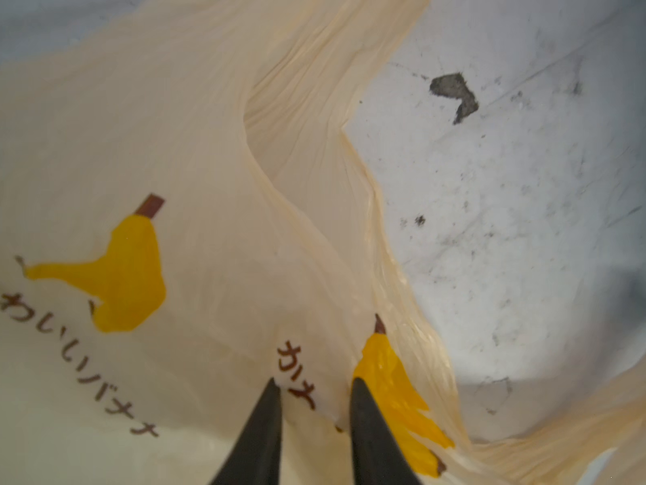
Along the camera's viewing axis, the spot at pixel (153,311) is 0.12 m out.
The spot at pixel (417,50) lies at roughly 0.15 m from the camera.
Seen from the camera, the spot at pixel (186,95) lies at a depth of 0.13 m.
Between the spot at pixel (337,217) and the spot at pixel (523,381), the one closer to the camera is the spot at pixel (337,217).
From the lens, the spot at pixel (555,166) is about 0.17 m away.
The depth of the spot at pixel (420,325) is 0.16 m.
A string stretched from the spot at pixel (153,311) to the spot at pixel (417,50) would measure 0.19 m.
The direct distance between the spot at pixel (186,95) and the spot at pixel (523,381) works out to 0.24 m.
